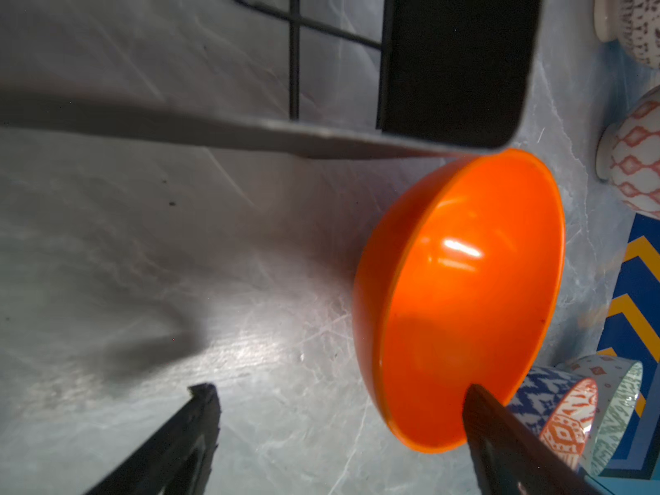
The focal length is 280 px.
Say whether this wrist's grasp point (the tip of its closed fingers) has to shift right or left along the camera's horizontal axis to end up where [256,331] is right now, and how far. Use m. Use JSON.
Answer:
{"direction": "left", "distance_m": 0.036}

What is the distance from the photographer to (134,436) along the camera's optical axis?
0.11m

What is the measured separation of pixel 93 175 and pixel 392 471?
0.759 ft

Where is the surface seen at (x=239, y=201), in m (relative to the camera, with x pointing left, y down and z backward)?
(0.034, -0.017, -0.108)

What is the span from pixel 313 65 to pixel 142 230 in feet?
0.28

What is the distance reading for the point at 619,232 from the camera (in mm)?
322

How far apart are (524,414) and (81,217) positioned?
0.25 meters

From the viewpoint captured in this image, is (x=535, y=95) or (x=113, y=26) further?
(x=535, y=95)

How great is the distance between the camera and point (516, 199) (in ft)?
0.39

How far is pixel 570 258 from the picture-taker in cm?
26.7

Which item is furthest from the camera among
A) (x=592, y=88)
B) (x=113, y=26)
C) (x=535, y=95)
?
(x=592, y=88)

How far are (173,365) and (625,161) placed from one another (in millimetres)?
337

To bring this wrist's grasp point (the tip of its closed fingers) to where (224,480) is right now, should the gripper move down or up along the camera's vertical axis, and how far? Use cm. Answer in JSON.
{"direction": "down", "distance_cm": 5.1}

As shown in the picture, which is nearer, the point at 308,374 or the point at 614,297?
the point at 308,374

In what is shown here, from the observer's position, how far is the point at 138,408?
107 millimetres

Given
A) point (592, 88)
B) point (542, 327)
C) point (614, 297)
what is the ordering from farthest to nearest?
point (614, 297) > point (592, 88) > point (542, 327)

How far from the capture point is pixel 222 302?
11.3cm

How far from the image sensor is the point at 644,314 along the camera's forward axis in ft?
1.25

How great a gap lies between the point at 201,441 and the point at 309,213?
0.08m

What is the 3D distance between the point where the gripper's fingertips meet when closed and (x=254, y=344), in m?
0.05

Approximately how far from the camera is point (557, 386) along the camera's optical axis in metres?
0.18

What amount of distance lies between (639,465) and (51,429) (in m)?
0.67

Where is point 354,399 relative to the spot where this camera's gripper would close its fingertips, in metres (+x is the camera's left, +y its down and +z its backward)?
(-0.011, 0.033, -0.067)

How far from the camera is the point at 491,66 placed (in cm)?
6.2

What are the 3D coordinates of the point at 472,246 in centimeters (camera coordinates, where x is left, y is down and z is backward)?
(-7.3, -0.1, -13.9)

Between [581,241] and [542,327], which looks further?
[581,241]

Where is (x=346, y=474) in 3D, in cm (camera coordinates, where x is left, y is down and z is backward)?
(-1.0, 13.0, -17.2)
